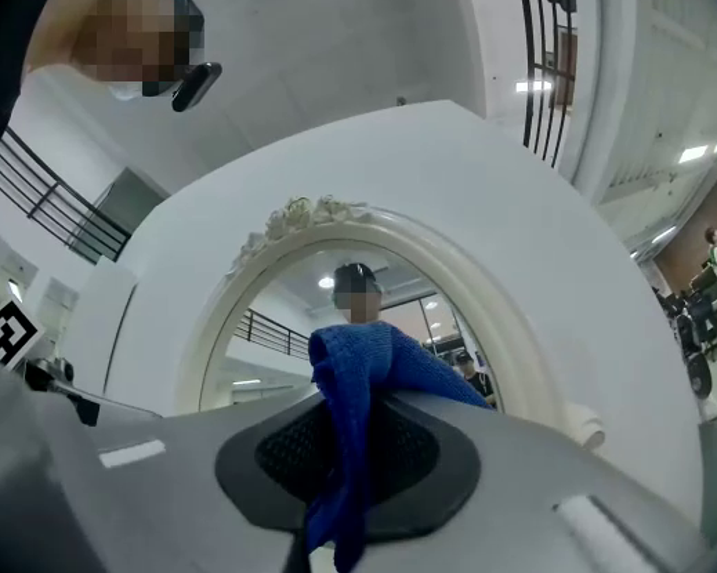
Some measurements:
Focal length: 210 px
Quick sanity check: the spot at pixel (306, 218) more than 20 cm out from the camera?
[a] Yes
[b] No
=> a
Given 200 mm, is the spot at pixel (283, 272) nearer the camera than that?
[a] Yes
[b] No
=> b
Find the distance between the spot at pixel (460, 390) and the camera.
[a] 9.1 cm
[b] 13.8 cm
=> a
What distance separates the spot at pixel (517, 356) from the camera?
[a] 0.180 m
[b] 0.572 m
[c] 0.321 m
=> a
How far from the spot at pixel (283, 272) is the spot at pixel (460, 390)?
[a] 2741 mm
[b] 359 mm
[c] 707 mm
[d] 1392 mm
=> b
